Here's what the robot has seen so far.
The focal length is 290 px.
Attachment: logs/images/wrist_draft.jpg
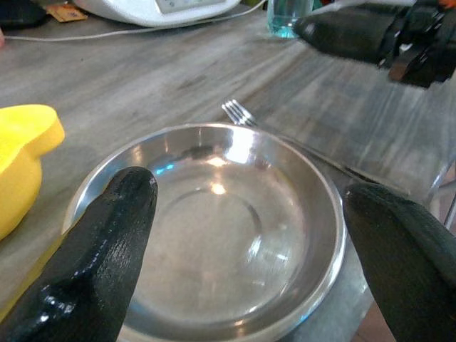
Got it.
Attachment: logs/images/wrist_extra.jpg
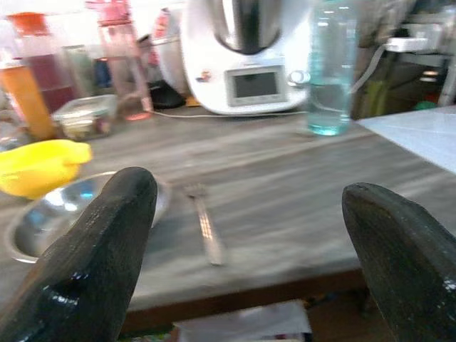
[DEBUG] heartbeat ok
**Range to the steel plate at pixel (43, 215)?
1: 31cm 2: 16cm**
1: 31cm

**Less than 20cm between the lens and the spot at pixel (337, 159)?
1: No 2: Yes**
1: No

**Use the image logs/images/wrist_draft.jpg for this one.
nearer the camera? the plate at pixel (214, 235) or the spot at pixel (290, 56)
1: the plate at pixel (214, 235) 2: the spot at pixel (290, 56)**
1: the plate at pixel (214, 235)

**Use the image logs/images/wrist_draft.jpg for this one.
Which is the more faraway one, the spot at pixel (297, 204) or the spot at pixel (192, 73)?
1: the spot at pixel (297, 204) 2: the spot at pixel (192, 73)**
2: the spot at pixel (192, 73)

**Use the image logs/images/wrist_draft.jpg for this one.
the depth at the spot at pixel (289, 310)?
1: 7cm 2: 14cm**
2: 14cm

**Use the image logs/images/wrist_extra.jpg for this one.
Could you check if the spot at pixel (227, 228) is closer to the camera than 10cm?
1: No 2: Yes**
1: No

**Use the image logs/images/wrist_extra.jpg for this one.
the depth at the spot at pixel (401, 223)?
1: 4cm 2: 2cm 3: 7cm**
3: 7cm

